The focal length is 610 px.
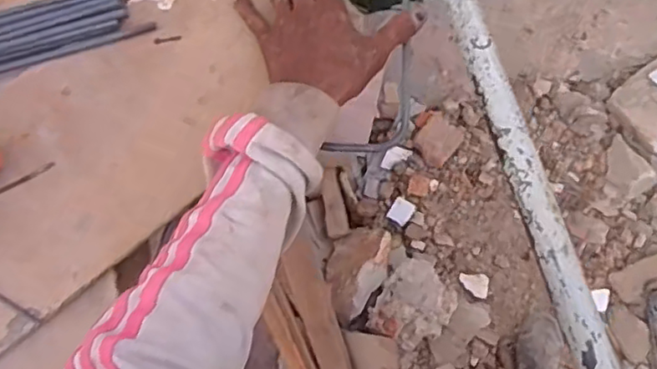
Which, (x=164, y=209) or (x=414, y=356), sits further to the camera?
(x=414, y=356)

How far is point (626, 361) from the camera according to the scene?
4.432 feet

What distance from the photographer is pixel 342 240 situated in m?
1.474

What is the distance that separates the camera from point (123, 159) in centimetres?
55.4

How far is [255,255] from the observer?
440 mm

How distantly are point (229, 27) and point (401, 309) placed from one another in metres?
0.921

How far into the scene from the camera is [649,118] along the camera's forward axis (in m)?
1.421

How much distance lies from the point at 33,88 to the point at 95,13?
0.294 feet

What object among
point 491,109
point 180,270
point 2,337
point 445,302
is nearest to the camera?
point 180,270

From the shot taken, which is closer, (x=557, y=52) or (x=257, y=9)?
(x=257, y=9)

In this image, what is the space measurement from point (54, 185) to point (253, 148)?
21.2cm

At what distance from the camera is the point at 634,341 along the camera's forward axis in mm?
1373

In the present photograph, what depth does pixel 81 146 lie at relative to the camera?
56.5 cm

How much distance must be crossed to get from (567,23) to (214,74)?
1.294m

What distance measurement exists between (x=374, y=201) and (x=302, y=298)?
0.311 meters

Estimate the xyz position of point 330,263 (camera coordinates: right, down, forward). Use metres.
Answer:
(0.008, 0.188, 1.465)

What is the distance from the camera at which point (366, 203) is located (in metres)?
1.489

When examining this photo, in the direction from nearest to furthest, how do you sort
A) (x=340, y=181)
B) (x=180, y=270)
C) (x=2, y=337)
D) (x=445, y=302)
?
(x=180, y=270) → (x=2, y=337) → (x=445, y=302) → (x=340, y=181)

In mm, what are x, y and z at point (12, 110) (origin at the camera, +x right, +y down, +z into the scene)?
(-288, -69, 580)

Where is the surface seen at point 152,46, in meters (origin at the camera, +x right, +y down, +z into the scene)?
(-0.163, -0.130, 0.580)

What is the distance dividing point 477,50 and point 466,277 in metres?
1.021

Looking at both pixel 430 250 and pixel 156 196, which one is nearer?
pixel 156 196

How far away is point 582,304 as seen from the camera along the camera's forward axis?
0.446 metres
